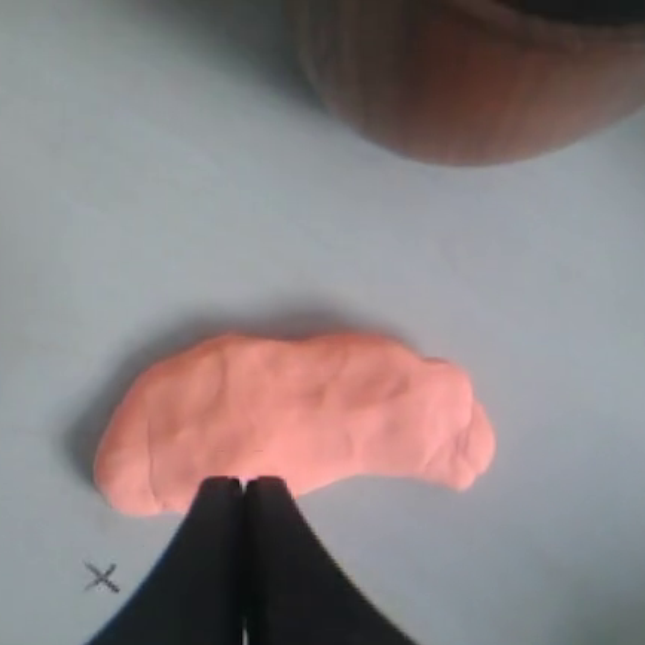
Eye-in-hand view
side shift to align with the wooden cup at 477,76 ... right by 3.1cm
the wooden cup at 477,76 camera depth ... 10.1cm
